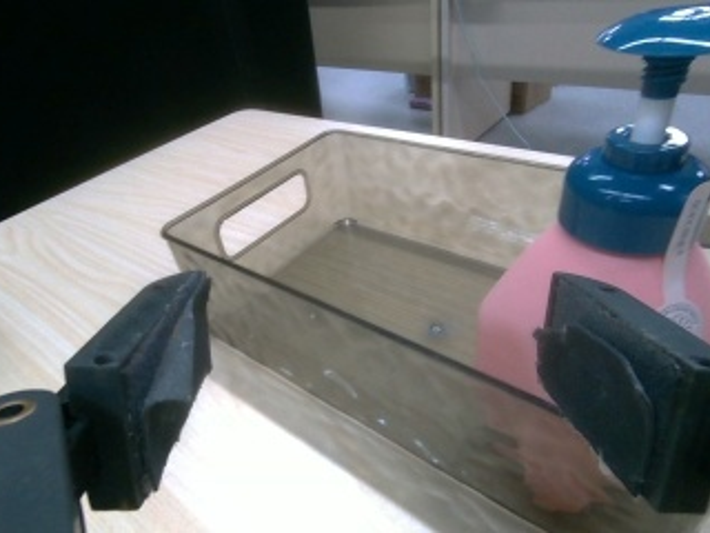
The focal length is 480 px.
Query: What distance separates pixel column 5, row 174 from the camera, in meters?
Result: roughly 0.86 meters
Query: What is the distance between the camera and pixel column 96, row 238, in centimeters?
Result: roughly 42 centimeters
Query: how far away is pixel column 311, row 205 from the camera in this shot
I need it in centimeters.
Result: roughly 36 centimeters
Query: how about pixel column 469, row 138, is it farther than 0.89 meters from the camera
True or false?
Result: true
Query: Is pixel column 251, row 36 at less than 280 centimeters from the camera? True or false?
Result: true
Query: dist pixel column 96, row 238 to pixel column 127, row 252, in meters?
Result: roughly 0.05 meters
